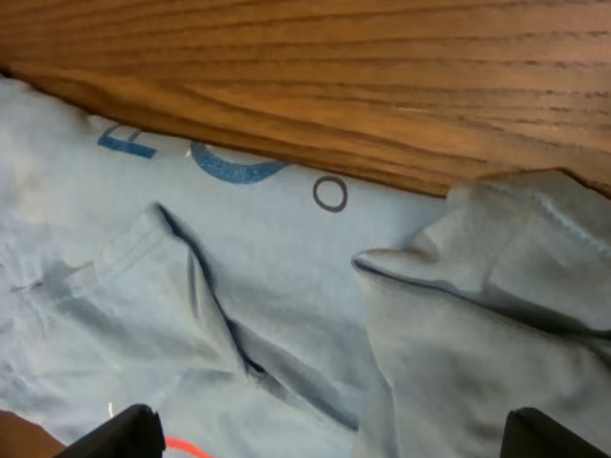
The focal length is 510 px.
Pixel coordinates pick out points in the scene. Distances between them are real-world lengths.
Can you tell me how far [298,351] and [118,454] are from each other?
136mm

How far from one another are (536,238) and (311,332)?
3.78 inches

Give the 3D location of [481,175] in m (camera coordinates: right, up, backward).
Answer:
(0.059, 0.018, -0.169)

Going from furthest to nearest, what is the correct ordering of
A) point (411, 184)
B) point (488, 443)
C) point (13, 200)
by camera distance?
point (13, 200)
point (411, 184)
point (488, 443)

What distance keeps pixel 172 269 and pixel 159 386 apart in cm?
8.4

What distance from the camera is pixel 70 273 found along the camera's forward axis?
303 millimetres

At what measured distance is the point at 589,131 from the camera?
14.9 cm

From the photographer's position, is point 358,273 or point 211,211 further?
point 211,211

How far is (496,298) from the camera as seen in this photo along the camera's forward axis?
160mm

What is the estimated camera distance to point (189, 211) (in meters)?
0.228

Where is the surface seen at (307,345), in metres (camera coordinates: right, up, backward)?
(0.001, -0.048, -0.208)

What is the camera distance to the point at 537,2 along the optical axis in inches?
5.93

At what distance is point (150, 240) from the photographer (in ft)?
0.799

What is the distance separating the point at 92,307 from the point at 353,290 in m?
0.171

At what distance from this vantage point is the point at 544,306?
0.153 m

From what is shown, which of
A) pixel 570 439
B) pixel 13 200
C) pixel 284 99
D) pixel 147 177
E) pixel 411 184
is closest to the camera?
pixel 570 439

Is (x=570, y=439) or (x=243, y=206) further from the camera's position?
(x=243, y=206)

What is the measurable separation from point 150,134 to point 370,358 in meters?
0.138

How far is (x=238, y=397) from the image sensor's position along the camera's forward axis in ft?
0.813

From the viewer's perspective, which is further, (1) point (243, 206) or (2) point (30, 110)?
(2) point (30, 110)

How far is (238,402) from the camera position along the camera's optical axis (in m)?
0.249

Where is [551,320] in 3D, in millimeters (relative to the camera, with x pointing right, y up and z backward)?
(77, -28, -153)

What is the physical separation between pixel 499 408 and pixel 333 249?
8.1cm
